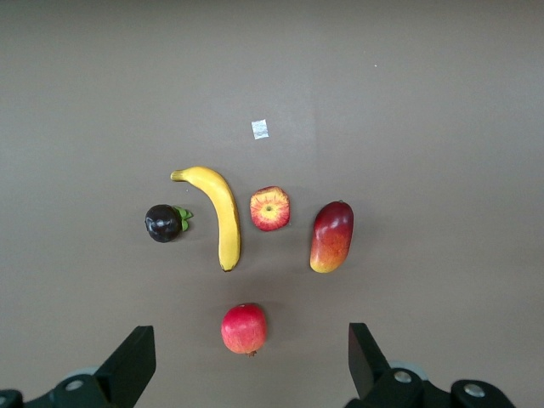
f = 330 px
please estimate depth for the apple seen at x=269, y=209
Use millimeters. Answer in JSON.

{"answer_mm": 506}

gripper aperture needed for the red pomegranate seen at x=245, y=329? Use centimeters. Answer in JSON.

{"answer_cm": 7.6}

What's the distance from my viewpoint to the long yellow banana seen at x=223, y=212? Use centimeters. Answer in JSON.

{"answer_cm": 53.2}

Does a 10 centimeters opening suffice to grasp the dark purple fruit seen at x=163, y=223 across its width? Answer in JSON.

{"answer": true}

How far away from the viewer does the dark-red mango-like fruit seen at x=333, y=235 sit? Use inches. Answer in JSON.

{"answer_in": 20.3}

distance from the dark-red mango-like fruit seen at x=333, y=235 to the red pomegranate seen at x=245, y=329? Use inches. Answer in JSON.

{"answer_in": 8.1}

